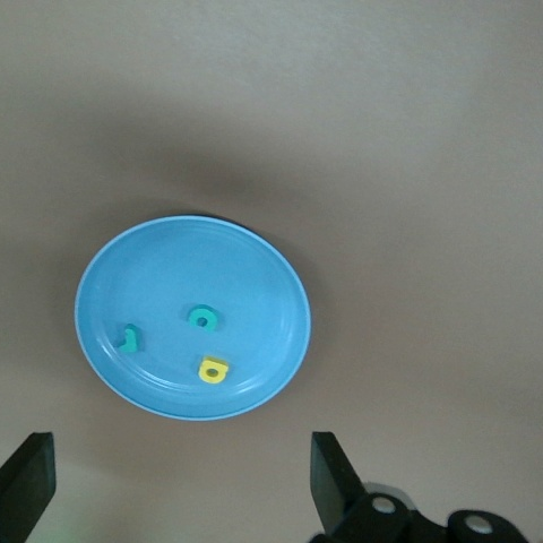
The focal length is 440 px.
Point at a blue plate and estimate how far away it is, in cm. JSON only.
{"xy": [194, 316], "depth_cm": 38.4}
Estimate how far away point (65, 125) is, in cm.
33.2
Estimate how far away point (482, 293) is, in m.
0.374
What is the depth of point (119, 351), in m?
0.405
